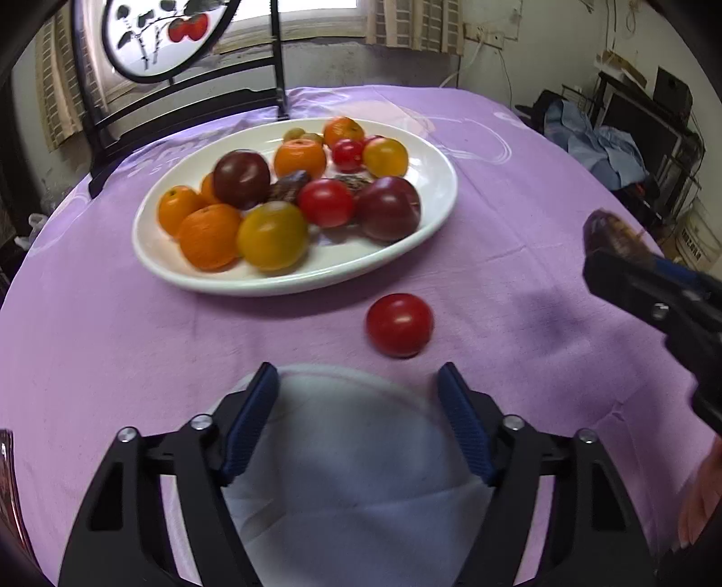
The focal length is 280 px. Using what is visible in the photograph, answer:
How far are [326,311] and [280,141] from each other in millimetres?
221

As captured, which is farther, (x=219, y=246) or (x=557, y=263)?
(x=557, y=263)

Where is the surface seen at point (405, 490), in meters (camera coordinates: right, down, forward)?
(0.021, 0.083, 0.097)

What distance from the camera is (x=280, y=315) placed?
0.148m

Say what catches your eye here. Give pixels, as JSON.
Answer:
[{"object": "dark wrinkled passion fruit", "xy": [607, 237]}, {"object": "white oval plate", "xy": [433, 199]}]

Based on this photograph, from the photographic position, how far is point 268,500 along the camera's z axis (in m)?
0.093

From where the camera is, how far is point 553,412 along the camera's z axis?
113 mm

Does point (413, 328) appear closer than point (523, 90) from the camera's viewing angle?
Yes

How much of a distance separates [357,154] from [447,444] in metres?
0.222

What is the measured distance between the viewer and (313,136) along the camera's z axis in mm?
238

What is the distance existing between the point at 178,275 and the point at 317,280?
0.072 meters

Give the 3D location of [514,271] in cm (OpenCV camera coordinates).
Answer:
(11.0, -1.8, 17.1)

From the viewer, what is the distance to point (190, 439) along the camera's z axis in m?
0.063

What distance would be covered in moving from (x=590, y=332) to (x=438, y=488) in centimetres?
14.5

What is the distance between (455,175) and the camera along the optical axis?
17.6 centimetres

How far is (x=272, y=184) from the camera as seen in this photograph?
169mm

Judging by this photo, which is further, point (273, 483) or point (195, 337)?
point (195, 337)

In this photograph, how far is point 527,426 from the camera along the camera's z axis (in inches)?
2.68
